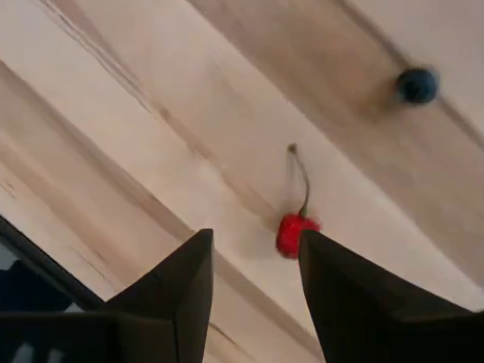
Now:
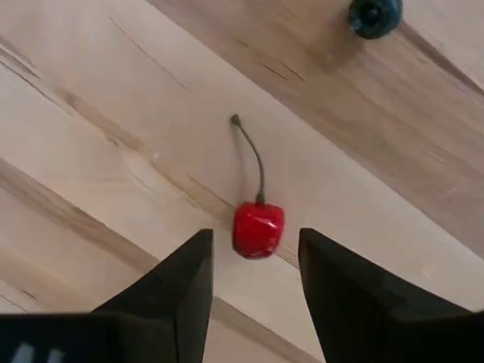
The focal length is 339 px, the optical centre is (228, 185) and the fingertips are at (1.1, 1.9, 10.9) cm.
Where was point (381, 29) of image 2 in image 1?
[420, 101]
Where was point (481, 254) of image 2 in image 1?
[478, 284]
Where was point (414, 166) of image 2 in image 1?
[433, 207]
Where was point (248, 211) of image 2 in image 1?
[292, 220]
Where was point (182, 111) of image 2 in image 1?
[251, 135]
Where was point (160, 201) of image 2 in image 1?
[221, 201]
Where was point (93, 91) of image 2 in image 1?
[183, 109]
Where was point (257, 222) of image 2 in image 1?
[298, 229]
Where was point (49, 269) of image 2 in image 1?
[119, 239]
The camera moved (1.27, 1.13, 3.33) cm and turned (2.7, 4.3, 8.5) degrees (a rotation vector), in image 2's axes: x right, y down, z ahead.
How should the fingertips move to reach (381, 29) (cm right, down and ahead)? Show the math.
Match in image 1: (420, 101)
Lens distortion: small
With the camera's turn undone = (420, 101) rotated by (-2.7, -4.3, -8.5) degrees = (373, 96)
Parallax in y = 96 − 29 = 67 px
Pixels from centre = 96 − 185 = -89 px
Depth = (focal length × move down − pixels from centre × move ahead) ÷ parallax = (339 × 1.13 − (-89) × 3.33) ÷ 67 = (383.07 − (-296.37)) ÷ 67 = 679.44 ÷ 67 = 10.1 cm
Right of the camera = (x − centre x) × depth ÷ focal length = (381 − 228) × 10.1 ÷ 339 = 4.6 cm
Down from the camera = (y − centre y) × depth ÷ focal length = (29 − 185) × 10.1 ÷ 339 = -4.6 cm
From the fingertips = (right, down, depth) − fingertips = (4.6, -4.6, 10.1) − (1.1, 1.9, 10.9) = (3.5, -6.5, -0.8) cm
Is that point where the fingertips would close? no
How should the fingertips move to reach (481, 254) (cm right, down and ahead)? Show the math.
Match in image 1: (478, 284)
Lens distortion: small
With the camera's turn undone = (478, 284) rotated by (-2.7, -4.3, -8.5) degrees = (456, 261)
Parallax in x = 456 − 481 = -25 px
Pixels from centre = 456 − 228 = 228 px
Depth = (focal length × move right − pixels from centre × move ahead) ÷ parallax = (339 × 1.27 − 228 × 3.33) ÷ (-25) = (430.53 − 759.24) ÷ (-25) = -328.71 ÷ (-25) = 13.1 cm
Right of the camera = (x − centre x) × depth ÷ focal length = (481 − 228) × 13.1 ÷ 339 = 9.8 cm
Down from the camera = (y − centre y) × depth ÷ focal length = (254 − 185) × 13.1 ÷ 339 = 2.7 cm
From the fingertips = (right, down, depth) − fingertips = (9.8, 2.7, 13.1) − (1.1, 1.9, 10.9) = (8.7, 0.8, 2.2) cm
Is that point where the fingertips would close? no
